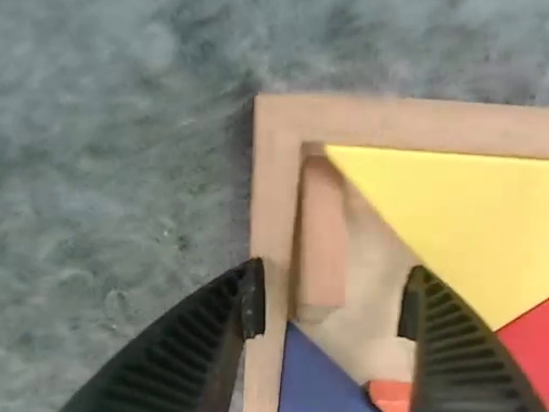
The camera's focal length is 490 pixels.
The z-distance from the camera to the surface at (91, 121) is 11 cm.
The surface at (269, 10) lies at roughly 10 cm from the camera.
The photo places the surface at (518, 94) at a depth of 11 cm.
In this image, the depth of the surface at (208, 187) is roughly 12 cm.
The surface at (445, 246) sits 12 cm from the camera.
